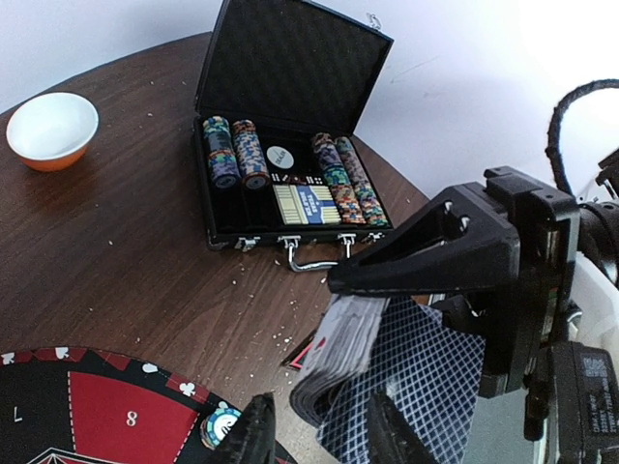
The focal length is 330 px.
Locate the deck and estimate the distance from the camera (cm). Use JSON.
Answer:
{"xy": [338, 348], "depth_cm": 10.2}

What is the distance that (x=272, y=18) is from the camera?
38.2cm

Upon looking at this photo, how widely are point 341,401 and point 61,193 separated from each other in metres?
0.384

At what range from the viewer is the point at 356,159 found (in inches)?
21.70

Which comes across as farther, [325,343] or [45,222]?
[45,222]

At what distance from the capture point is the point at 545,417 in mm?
77

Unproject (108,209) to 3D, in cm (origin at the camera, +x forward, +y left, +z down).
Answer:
(32.5, 24.6, -3.8)

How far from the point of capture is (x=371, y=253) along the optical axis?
0.473ft

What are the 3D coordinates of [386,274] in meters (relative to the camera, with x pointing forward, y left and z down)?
(0.125, -0.026, 0.013)

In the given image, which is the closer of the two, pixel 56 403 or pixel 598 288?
pixel 598 288

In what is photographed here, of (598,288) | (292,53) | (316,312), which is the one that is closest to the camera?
(598,288)

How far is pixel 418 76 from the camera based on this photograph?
0.591 m

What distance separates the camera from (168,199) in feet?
1.228

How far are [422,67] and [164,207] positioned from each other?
1.796 feet

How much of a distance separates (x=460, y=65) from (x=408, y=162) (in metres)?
0.259

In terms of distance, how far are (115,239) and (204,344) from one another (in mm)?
154

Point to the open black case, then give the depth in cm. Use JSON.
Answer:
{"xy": [290, 58], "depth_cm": 44.0}

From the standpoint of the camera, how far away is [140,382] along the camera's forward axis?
0.846 feet

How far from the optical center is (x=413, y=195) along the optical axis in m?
0.678
